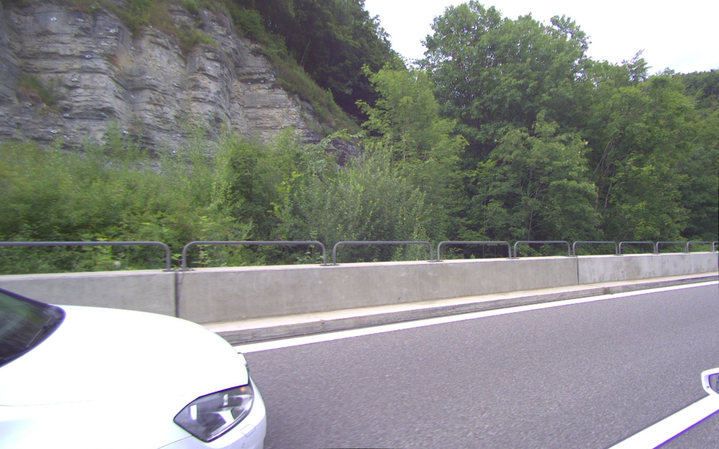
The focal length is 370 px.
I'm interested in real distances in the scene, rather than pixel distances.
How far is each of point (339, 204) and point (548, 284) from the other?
592 cm

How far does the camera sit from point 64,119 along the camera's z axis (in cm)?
2405

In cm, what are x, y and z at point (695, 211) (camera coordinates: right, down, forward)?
(2974, -132, 3286)

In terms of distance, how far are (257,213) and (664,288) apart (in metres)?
12.6

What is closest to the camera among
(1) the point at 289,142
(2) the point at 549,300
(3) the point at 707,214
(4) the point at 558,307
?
(4) the point at 558,307

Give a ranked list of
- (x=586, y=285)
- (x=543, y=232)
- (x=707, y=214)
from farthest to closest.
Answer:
(x=707, y=214), (x=543, y=232), (x=586, y=285)

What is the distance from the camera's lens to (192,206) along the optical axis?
1004cm

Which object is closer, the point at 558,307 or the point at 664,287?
the point at 558,307

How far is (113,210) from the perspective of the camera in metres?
8.01

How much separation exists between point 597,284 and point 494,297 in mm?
3758

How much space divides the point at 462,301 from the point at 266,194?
9198 mm

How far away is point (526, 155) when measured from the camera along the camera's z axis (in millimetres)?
24392

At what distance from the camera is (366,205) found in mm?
11280

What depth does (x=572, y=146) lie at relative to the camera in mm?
21217

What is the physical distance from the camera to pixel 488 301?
7.18 meters

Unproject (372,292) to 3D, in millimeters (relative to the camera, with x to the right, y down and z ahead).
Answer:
(175, 1114, 6579)

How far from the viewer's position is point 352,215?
1026 centimetres

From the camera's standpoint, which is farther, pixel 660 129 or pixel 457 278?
pixel 660 129

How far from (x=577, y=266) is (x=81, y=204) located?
11.9m

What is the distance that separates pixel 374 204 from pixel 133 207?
21.0 feet

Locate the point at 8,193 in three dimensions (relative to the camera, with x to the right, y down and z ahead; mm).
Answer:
(-8311, -771, 8665)

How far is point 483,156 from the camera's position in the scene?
89.3 ft
